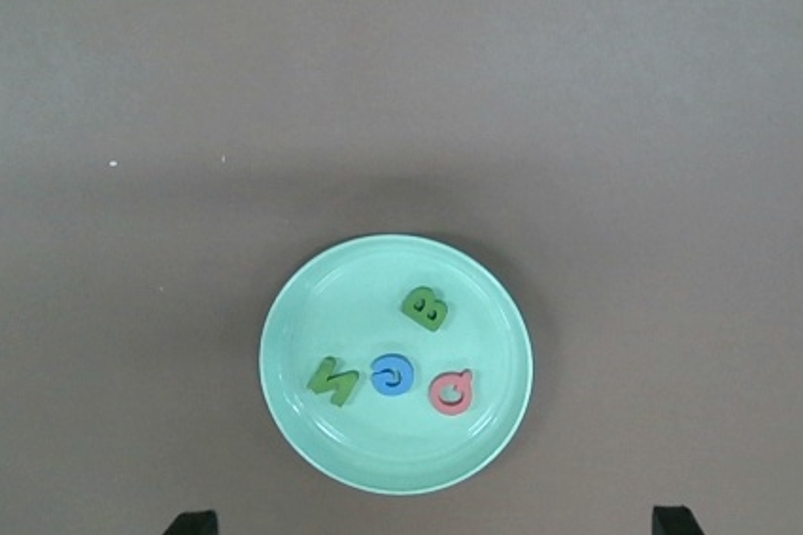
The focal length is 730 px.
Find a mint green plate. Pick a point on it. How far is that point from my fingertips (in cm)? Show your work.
Where the fingertips would meet: at (435, 520), depth ≈ 16.4 cm
Mint green plate: at (410, 422), depth ≈ 55.9 cm
Forward = object depth − fingertip depth = 55.9 − 16.4 = 39.5 cm
Right of the fingertips ≈ -4.5 cm
Down from the fingertips ≈ 6.9 cm
Straight-line distance = √(forward² + right² + down²) = √(39.5² + (-4.5)² + 6.9²) = 40.3 cm
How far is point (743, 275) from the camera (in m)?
0.533
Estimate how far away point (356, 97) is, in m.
0.516
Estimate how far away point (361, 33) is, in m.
0.507
